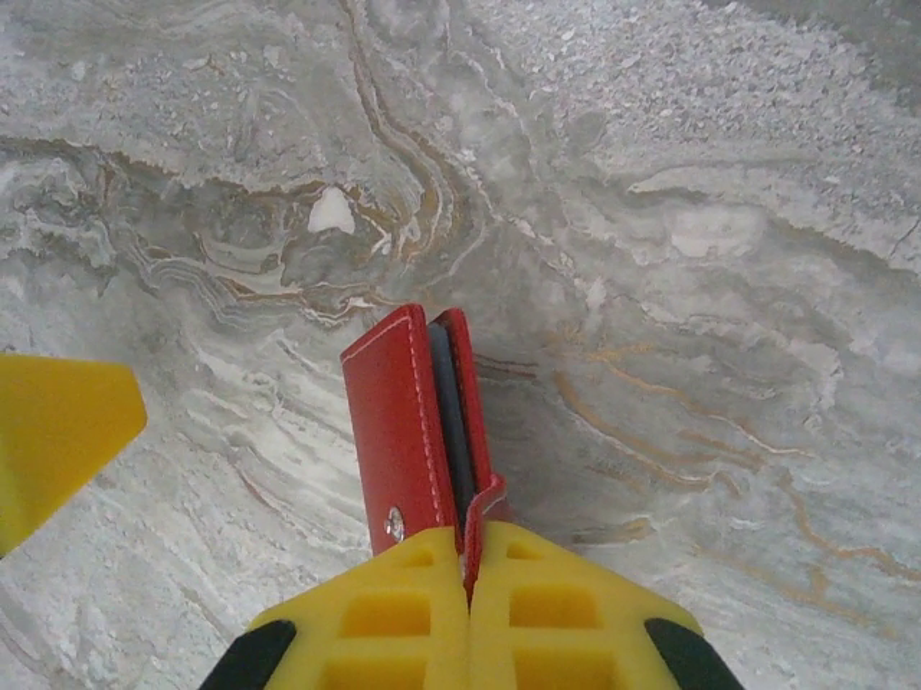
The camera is 6.8 inches above the floor.
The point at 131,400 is 3.5 inches above the floor.
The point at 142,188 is 0.0 inches above the floor.
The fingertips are 3.3 inches off the floor.
